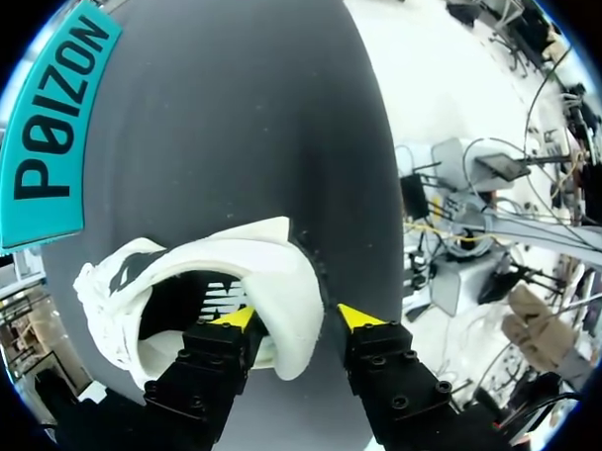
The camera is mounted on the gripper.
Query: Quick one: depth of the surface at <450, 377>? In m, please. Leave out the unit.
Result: 1.091
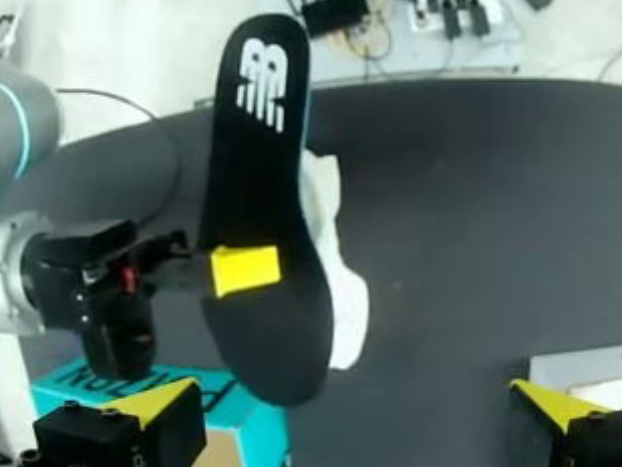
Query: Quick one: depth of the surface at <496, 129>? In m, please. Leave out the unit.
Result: 0.505
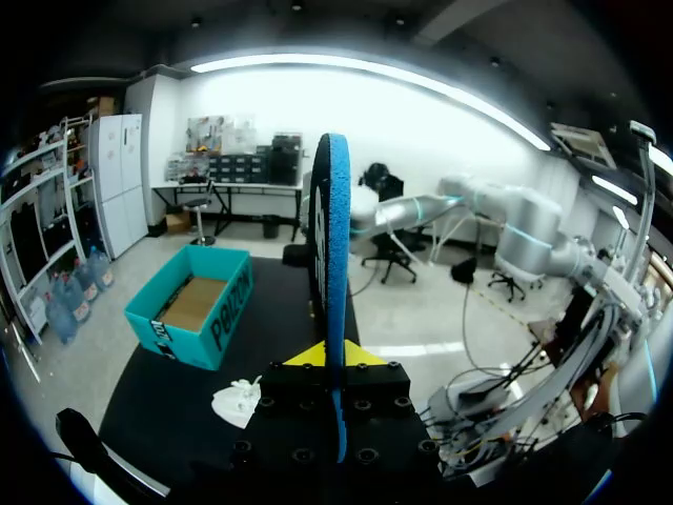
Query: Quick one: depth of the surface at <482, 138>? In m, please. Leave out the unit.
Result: 2.689
